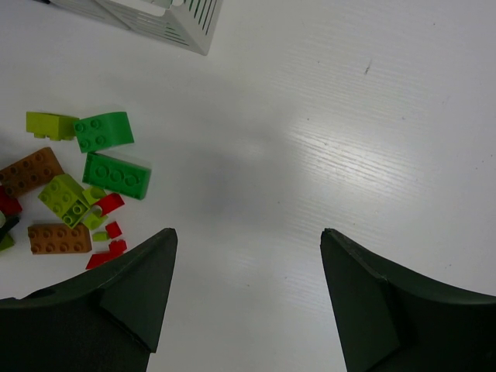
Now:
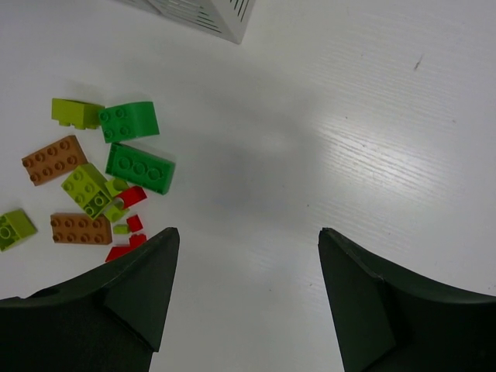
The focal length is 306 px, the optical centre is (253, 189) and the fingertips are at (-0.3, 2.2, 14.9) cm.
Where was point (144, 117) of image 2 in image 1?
[118, 127]
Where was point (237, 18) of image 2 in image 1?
[202, 32]
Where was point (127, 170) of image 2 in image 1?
[104, 178]
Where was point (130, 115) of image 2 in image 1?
[105, 125]
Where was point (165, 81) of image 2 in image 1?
[138, 92]
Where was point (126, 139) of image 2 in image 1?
[102, 148]
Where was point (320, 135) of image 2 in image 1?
[286, 136]
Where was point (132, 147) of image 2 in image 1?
[107, 156]
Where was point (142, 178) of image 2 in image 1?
[120, 185]
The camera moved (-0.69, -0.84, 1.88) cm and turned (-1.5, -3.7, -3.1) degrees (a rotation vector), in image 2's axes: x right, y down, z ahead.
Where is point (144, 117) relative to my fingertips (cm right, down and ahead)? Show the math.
Same point in image 1: (118, 127)
Lens distortion: small
Corrected for the turn = (118, 127) rotated by (1.5, 3.7, 3.1) degrees = (144, 114)
Parallax in y = 114 − 117 = -3 px, too small to triangulate
Depth ≈ 28.3 cm
Right of the camera = (x − centre x) × depth ÷ focal length = (144 − 253) × 28.3 ÷ 306 = -10.1 cm
Down from the camera = (y − centre y) × depth ÷ focal length = (117 − 189) × 28.3 ÷ 306 = -6.7 cm
Offset = (right, down, depth) − fingertips = (-10.1, -6.7, 28.3) − (-0.3, 2.2, 14.9) = (-9.8, -8.9, 13.4) cm
Between the fingers? no
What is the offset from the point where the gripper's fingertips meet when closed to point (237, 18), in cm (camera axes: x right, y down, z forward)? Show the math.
Same point in image 1: (202, 32)
Lens distortion: small
Corrected for the turn = (202, 32) rotated by (1.5, 3.7, 3.1) degrees = (230, 21)
Parallax in x = 230 − 237 = -7 px, too small to triangulate
Depth ≈ 23.6 cm
Right of the camera ≈ -1.3 cm
Down from the camera ≈ -13.4 cm
Offset = (right, down, depth) − fingertips = (-1.3, -13.4, 23.6) − (-0.3, 2.2, 14.9) = (-1.0, -15.6, 8.7) cm
Between the fingers? no
